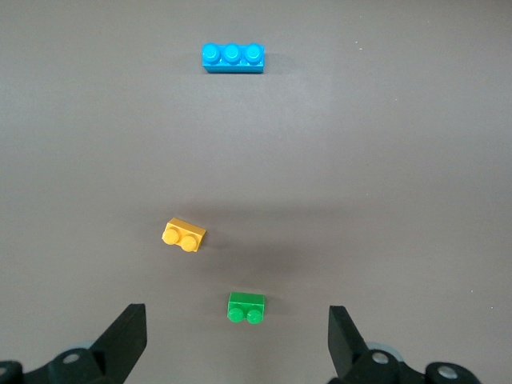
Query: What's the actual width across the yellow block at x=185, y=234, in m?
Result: Around 0.062 meters.
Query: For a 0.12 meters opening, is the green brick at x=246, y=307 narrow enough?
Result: Yes.
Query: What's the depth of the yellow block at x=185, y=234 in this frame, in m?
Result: Around 0.511 meters.
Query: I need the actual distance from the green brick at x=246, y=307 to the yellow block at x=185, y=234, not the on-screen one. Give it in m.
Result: Around 0.165 meters.
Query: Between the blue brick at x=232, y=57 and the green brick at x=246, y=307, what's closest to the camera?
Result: The blue brick.
